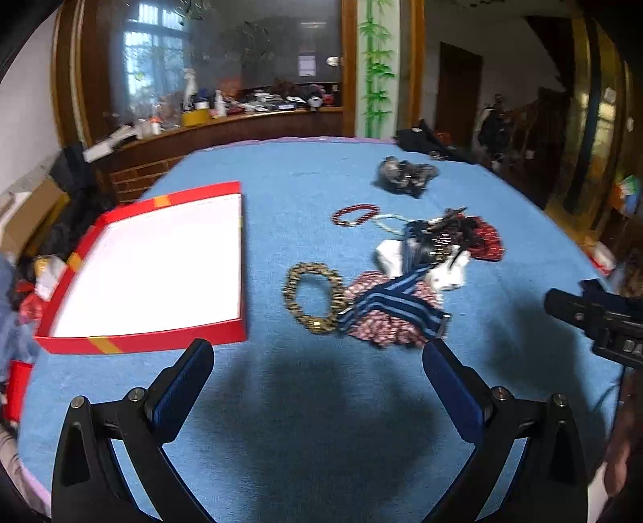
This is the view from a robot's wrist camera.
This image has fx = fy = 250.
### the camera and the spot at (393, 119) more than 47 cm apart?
yes

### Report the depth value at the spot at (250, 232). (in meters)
0.296 m

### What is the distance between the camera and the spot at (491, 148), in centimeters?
211.0 cm

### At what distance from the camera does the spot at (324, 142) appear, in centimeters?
63.6 cm

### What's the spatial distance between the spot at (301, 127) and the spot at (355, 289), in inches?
31.0 in

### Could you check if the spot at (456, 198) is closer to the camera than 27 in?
yes

